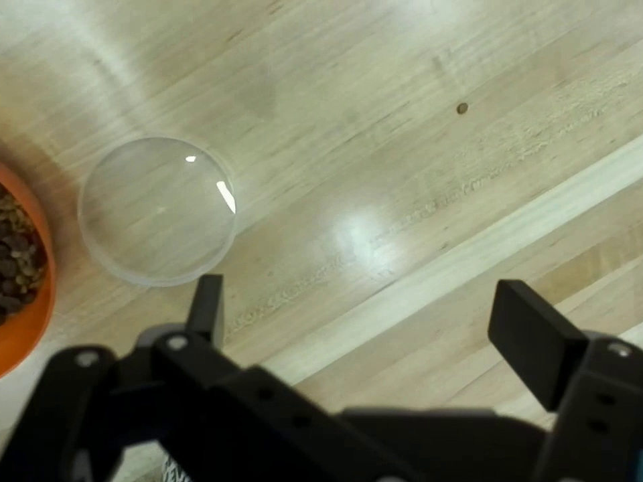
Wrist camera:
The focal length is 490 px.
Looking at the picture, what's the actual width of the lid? 7.7 cm.
